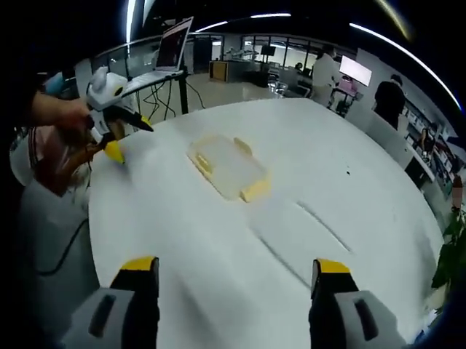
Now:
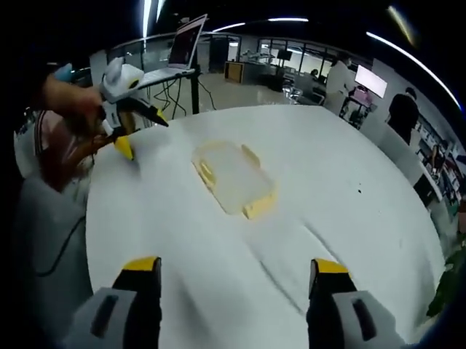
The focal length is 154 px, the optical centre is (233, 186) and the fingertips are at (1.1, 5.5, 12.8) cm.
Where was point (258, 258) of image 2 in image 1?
[258, 235]
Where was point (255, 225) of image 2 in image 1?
[252, 207]
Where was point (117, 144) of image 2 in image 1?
[107, 150]
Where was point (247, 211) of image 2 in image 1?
[245, 196]
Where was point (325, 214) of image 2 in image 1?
[318, 195]
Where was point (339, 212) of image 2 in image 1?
[331, 193]
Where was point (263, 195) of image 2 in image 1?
[258, 181]
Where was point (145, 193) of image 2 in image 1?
[140, 193]
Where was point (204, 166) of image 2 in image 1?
[200, 158]
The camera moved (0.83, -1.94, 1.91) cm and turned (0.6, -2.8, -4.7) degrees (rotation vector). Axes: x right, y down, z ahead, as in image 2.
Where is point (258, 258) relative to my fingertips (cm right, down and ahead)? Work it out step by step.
In image 1: (258, 235)
Lens distortion: too large to triangulate
Depth by eye ≈ 19.6 cm
Right of the camera ≈ 3.5 cm
Down from the camera ≈ 10.1 cm
Offset = (right, down, depth) - fingertips = (3.5, 10.1, 19.6) - (1.1, 5.5, 12.8) = (2.4, 4.6, 6.8) cm
Between the fingers? no
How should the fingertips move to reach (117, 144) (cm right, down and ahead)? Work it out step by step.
In image 1: (107, 150)
Lens distortion: too large to triangulate
Depth by eye ≈ 21.0 cm
Right of the camera ≈ -20.9 cm
Down from the camera ≈ -7.6 cm
Offset = (right, down, depth) - fingertips = (-20.9, -7.6, 21.0) - (1.1, 5.5, 12.8) = (-22.0, -13.1, 8.2) cm
Between the fingers? no
